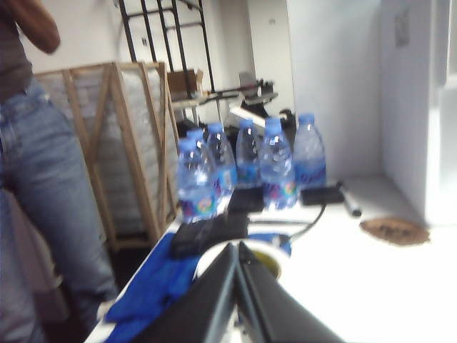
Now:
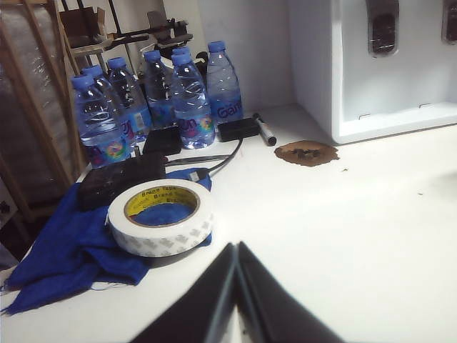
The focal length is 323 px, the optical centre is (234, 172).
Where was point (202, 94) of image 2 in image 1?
[288, 162]
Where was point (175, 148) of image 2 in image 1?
[257, 208]
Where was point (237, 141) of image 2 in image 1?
[319, 209]
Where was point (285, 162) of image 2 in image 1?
[370, 237]
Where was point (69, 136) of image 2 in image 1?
[159, 178]
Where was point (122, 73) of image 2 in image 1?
[218, 136]
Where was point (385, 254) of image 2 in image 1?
out of view
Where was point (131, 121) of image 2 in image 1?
[220, 179]
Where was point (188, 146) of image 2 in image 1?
[269, 207]
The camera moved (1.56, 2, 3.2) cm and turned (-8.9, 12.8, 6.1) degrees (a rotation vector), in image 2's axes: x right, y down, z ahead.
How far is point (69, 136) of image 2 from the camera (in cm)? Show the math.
In image 1: (159, 178)
Lens distortion: small
Without the rotation = (159, 178) rotated by (8.9, -12.8, -6.1) degrees = (75, 139)
Parallax in x = 75 - 69 = 6 px, too small to triangulate
Estimated depth ≈ 214.1 cm
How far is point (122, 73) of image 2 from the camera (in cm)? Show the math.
In image 1: (218, 136)
Lens distortion: small
Without the rotation = (218, 136) rotated by (8.9, -12.8, -6.1) degrees = (135, 87)
Parallax in y = 87 - 73 = 14 px
Pixels from centre = 87 - 172 = -85 px
Depth = (focal length × move down - pixels from centre × move ahead) / parallax = (323 × 2 - (-85) × 3.2) / 14 = (646 - (-272)) / 14 = 918 / 14 = 65.6 cm
